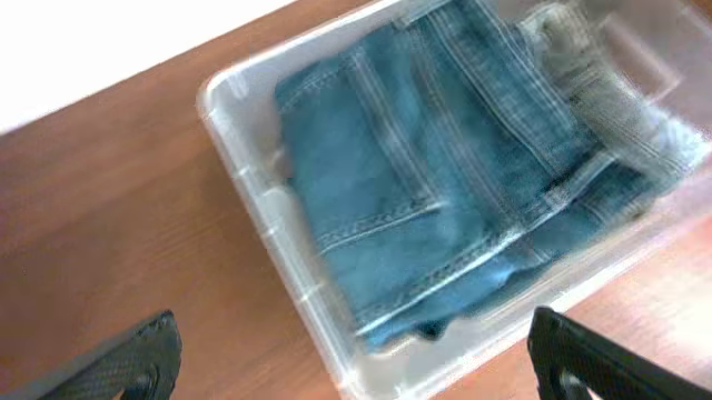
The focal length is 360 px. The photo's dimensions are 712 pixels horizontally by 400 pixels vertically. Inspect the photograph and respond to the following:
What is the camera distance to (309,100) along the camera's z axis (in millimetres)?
297

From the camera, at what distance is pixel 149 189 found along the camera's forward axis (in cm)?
40.6

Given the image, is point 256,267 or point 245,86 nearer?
point 245,86

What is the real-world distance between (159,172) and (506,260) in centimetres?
37.6

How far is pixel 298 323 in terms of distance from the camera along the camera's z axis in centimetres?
35.9

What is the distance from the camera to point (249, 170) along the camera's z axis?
0.272 meters

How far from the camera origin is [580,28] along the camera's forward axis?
0.317 meters

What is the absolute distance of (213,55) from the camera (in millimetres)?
462

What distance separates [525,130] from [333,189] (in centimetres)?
14.8

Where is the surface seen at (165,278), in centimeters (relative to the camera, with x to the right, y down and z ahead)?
(-20.2, 8.1, 37.5)

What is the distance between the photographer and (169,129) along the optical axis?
1.409 ft

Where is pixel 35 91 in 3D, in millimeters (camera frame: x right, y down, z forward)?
(-370, -125, 410)

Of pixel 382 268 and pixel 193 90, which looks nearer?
pixel 382 268

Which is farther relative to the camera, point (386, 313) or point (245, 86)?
point (245, 86)

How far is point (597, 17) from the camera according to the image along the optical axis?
0.358 m

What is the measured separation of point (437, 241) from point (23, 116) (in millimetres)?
504

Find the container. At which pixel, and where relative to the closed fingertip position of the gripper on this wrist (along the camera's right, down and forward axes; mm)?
[239, 167], offset (-87, -58, 171)

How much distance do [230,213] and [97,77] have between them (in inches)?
9.66

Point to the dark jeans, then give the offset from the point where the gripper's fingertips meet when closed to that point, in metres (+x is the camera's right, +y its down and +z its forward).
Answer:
[434,189], offset (0.056, -0.042, 0.164)
